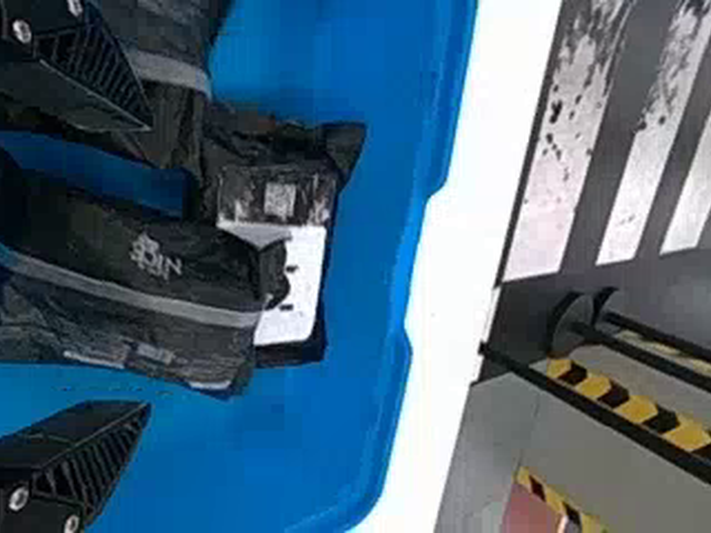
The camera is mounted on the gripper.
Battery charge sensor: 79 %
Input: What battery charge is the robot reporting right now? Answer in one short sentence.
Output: The battery charge is 79 %.
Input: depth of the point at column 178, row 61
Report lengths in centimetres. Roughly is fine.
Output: 17 cm
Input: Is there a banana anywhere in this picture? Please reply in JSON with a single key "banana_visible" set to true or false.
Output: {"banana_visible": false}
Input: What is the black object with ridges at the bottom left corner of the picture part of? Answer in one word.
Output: Gripper
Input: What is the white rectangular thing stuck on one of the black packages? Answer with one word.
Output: Label
